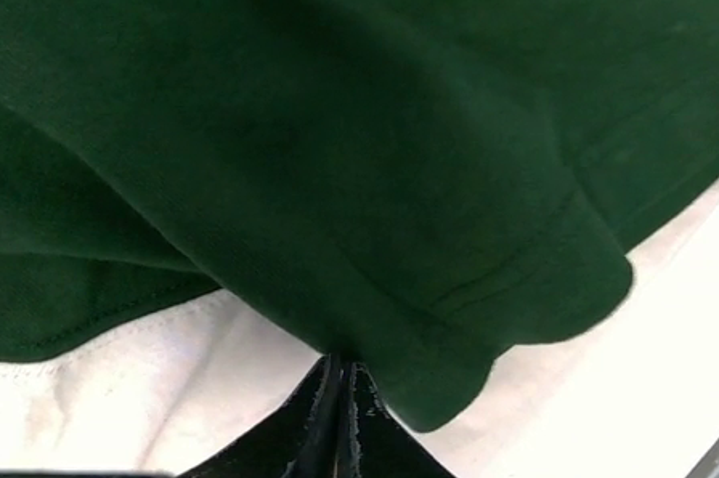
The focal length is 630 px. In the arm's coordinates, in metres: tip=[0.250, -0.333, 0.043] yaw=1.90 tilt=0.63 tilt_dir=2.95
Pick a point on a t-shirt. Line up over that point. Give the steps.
T-shirt: pixel (403, 127)
Spot straight below the gripper: (309, 328)
Gap right in the image ~ 0.014 m
Gap up in the image ~ 0.057 m
Image right, in the arm's axes = (cos(yaw), sin(yaw)) = (cos(1.90), sin(1.90)) = (-0.323, 0.946)
Image up, in the arm's axes = (-sin(yaw), cos(yaw)) = (-0.946, -0.323)
Move = gap right * image right + gap up * image up = 0.014 * (-0.323, 0.946) + 0.057 * (-0.946, -0.323) = (-0.058, -0.005) m
Goal = tip + move = (0.250, -0.333) + (-0.058, -0.005) = (0.192, -0.338) m
Length of the move = sqrt((-0.058)**2 + (-0.005)**2) = 0.058 m
Lined up before moving (within 0.02 m)? 0.058 >= 0.02, so no
